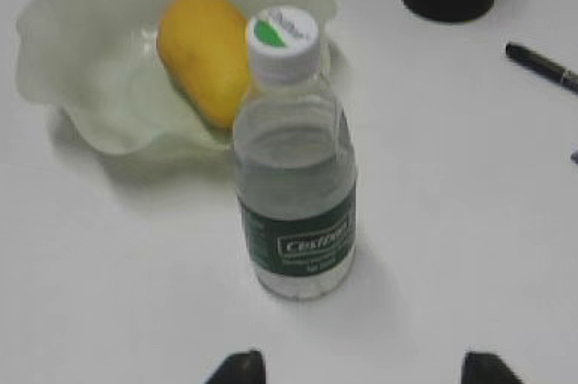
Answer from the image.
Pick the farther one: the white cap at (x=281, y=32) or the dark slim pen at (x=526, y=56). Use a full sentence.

Comparing the white cap at (x=281, y=32) with the dark slim pen at (x=526, y=56), the object at greater depth is the dark slim pen.

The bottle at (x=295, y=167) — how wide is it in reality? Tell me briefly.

Measured across, the bottle at (x=295, y=167) comes to 5.6 centimetres.

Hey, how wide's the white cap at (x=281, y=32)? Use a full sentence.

A grasp on the white cap at (x=281, y=32) requires a jaw opening of about 2.9 centimetres.

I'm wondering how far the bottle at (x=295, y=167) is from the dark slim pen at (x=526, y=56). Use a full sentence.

The segment joining the dark slim pen at (x=526, y=56) and the bottle at (x=295, y=167) has a length of 27.2 centimetres.

